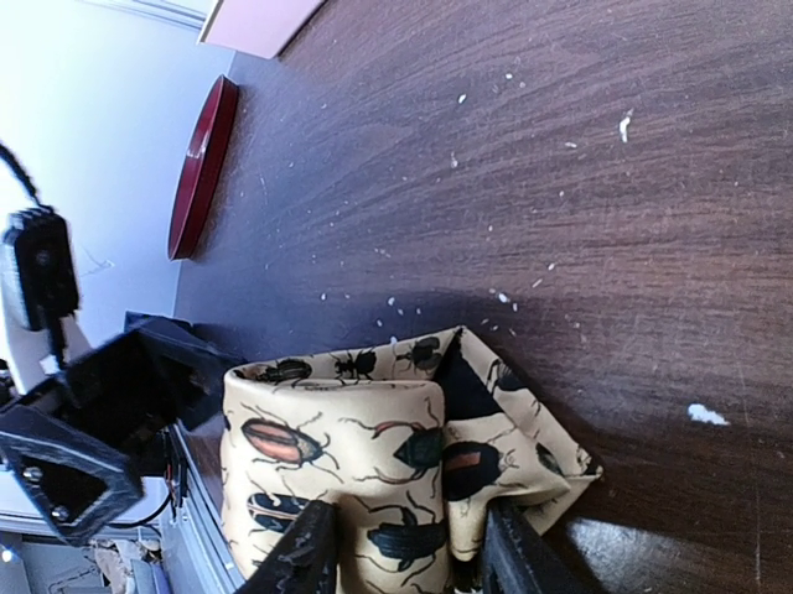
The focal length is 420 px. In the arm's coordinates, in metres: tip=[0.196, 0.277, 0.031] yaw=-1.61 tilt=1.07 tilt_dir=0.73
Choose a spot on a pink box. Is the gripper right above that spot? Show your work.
Pink box: at (257, 27)
Spot straight below the gripper: (408, 520)
Error right in the picture: about -0.183 m
Error up in the picture: about 0.347 m
Picture right, in the arm's axes = (cos(yaw), sin(yaw)) = (cos(-1.61), sin(-1.61)) = (-0.039, -0.999)
Picture up, in the arm's axes = (-sin(yaw), cos(yaw)) = (0.999, -0.039)
Move = error right * picture right + error up * picture up = -0.183 * (-0.039, -0.999) + 0.347 * (0.999, -0.039) = (0.354, 0.169) m
New position = tip + move = (0.196, 0.277) + (0.354, 0.169) = (0.550, 0.446) m
Distance to move = sqrt(0.354^2 + 0.169^2) = 0.392 m
Lined up (within 0.02 m)? 0.392 >= 0.02, so no
